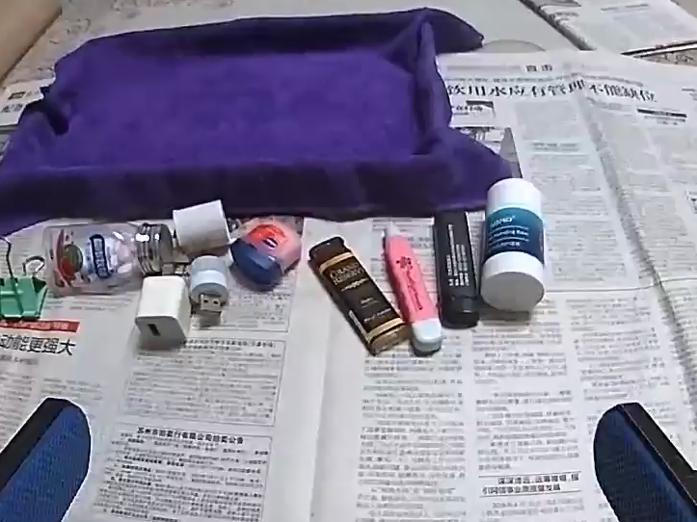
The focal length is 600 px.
Prompt: Suppose the right side of the image were blacked out. Would the green binder clip be hidden?
Response: No

Prompt: Once the picture is given a quarter turn to the left, is the green binder clip positioned lower or higher than the white-capped blue bottle at pixel column 515, row 223?
Response: Lower

Prompt: To slide the white-capped blue bottle at pixel column 515, row 223 toward the centre of the photo, which side of it should I push, left or right?
Response: Right

